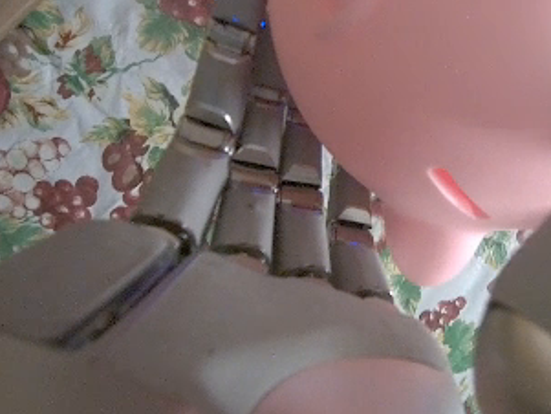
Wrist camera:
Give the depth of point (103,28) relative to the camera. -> 439 mm
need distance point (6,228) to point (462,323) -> 523 mm
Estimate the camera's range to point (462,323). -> 520 mm
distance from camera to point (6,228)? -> 476 mm
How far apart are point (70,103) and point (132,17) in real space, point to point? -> 98 mm
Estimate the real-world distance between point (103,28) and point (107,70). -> 37 mm
